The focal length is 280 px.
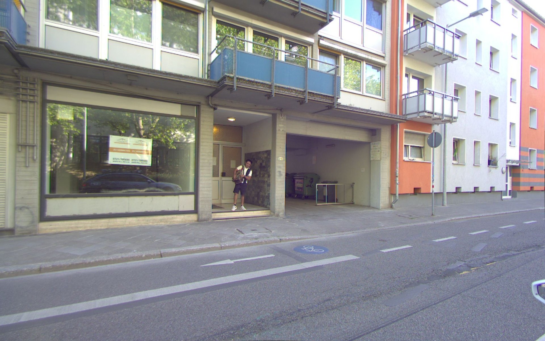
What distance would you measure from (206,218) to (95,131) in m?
10.3

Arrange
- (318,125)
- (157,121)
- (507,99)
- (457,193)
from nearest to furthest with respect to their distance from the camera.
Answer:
(157,121)
(318,125)
(457,193)
(507,99)

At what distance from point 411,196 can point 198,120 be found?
34.3 feet

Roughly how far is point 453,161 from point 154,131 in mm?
14812

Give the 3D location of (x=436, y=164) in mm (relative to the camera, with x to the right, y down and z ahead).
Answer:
(8072, -398, 13965)

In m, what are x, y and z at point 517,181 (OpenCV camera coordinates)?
(16.39, 0.56, 18.84)

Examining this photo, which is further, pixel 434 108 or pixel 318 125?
pixel 434 108

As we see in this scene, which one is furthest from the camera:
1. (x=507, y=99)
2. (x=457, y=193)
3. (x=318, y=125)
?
(x=507, y=99)

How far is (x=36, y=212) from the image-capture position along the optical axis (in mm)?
6406

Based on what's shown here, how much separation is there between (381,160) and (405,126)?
82.9 inches

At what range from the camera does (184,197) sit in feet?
26.5

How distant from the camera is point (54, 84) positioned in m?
6.50

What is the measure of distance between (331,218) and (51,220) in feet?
24.8

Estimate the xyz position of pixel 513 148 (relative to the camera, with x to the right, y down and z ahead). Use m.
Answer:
(15.83, -1.51, 18.56)

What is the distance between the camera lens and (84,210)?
6840 millimetres

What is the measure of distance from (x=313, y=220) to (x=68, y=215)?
661 centimetres

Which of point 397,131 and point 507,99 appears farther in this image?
point 507,99

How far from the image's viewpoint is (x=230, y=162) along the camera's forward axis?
11.3 metres

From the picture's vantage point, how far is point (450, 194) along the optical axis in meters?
15.0

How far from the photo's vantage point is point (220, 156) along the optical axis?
11.0 m

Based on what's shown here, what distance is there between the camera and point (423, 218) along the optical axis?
10125mm

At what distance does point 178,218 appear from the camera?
793cm
